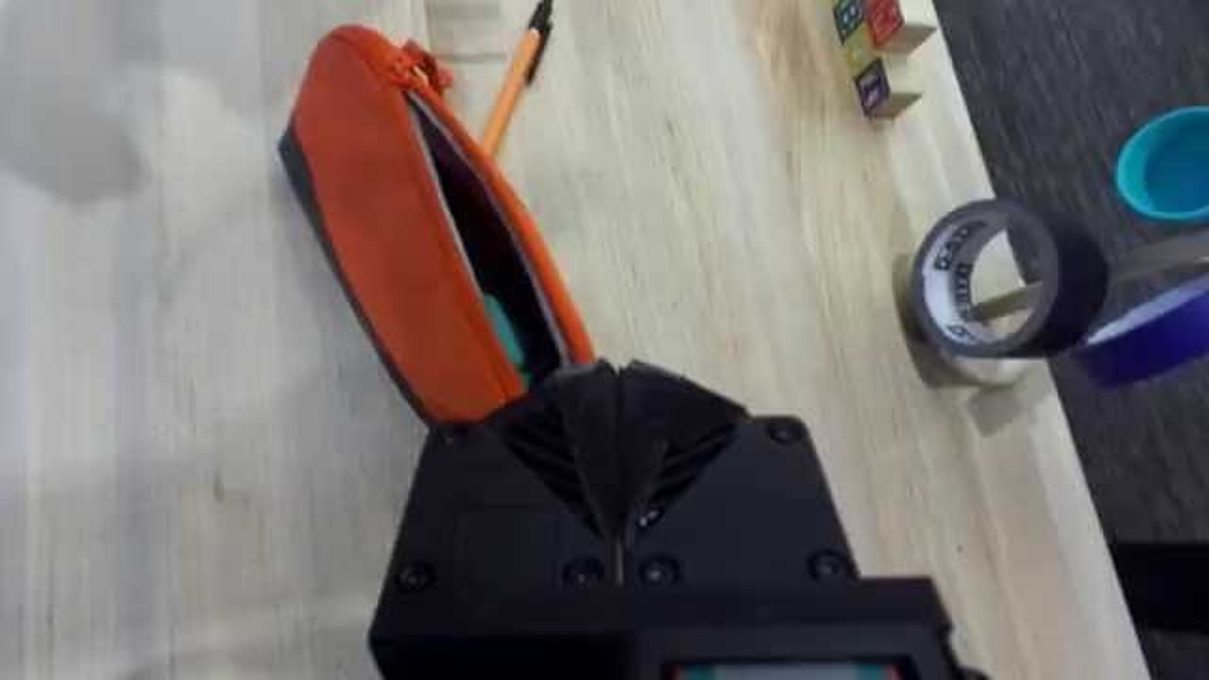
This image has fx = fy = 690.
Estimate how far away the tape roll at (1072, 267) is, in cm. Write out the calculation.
Physical span ≈ 8.8 cm
Opposite edges: (1010, 201), (1010, 356)
Apparent span = 356 - 201 = 155 px
Distance from the camera = focal length · physical span / apparent span = 690 · 8.8 / 155 = 39.2 cm
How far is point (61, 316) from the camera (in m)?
0.31
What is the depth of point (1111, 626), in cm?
44.8
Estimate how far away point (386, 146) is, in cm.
29.5
